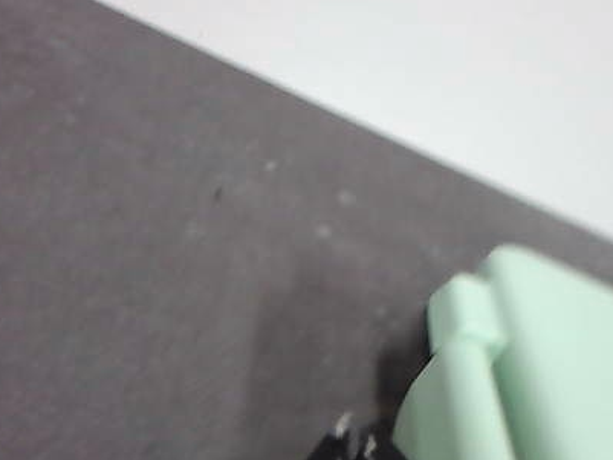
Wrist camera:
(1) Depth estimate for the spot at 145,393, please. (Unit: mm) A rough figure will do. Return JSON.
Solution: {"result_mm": 290}
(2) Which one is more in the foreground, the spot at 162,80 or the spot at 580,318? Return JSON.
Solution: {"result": "spot at 580,318"}
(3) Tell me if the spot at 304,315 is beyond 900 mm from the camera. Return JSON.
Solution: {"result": false}
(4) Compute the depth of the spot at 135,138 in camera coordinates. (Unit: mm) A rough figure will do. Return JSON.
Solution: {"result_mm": 479}
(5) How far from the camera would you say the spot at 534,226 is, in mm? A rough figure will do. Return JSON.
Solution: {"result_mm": 682}
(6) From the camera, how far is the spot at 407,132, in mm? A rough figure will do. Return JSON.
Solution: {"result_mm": 725}
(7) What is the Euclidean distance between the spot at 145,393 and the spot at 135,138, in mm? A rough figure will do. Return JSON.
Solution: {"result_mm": 234}
